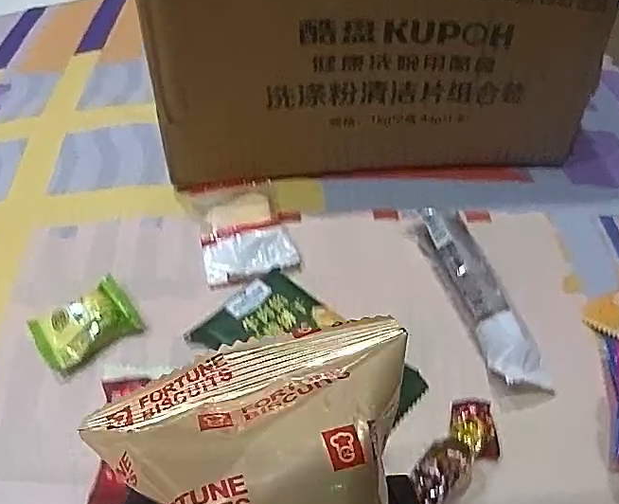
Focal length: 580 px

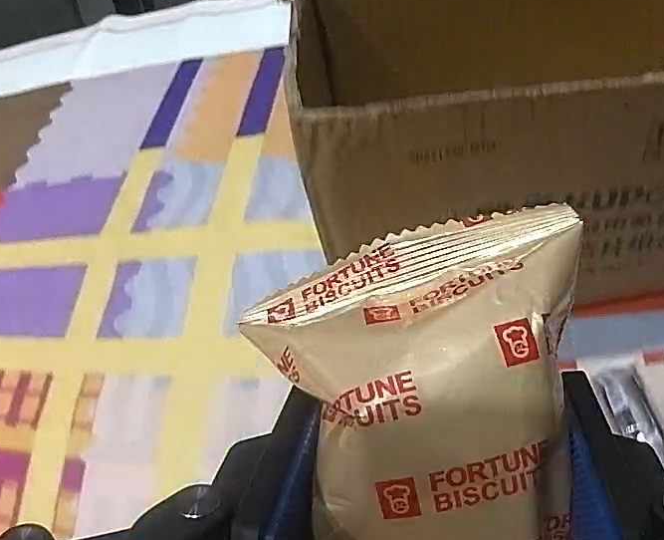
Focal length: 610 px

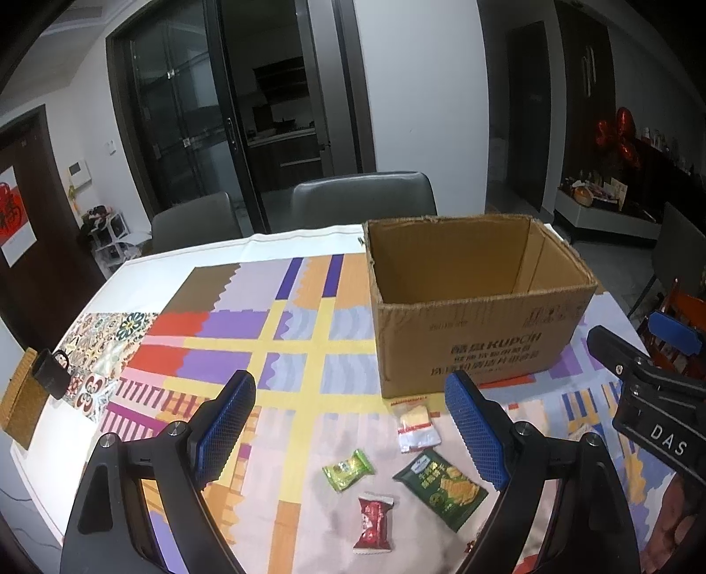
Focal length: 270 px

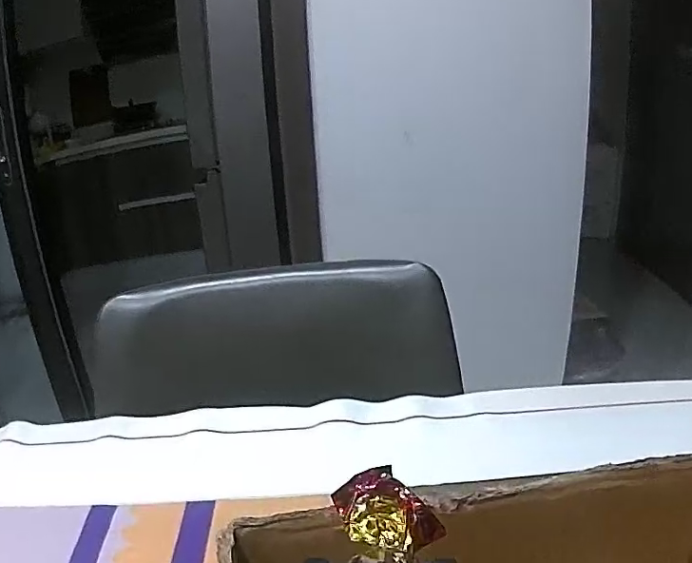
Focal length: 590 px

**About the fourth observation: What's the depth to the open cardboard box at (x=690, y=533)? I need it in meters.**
0.233 m

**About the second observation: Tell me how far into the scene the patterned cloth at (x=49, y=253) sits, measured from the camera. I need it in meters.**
0.428 m

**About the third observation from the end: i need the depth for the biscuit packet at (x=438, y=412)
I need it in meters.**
0.087 m

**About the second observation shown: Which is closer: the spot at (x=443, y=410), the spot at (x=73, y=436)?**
The spot at (x=443, y=410)

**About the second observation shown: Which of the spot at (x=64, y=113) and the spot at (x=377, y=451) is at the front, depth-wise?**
The spot at (x=377, y=451)

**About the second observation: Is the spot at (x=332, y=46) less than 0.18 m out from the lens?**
No

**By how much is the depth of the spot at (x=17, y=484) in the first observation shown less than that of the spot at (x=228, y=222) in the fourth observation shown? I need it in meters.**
1.319 m

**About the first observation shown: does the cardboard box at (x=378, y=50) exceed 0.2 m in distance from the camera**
Yes

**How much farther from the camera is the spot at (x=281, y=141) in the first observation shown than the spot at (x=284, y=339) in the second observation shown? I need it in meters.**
0.187 m

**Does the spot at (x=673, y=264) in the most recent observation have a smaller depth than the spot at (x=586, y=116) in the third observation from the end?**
No

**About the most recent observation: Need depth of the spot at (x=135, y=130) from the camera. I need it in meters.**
3.225 m

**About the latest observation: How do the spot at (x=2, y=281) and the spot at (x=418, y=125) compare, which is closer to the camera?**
The spot at (x=418, y=125)

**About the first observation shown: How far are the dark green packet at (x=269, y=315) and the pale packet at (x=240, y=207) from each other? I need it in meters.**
0.071 m

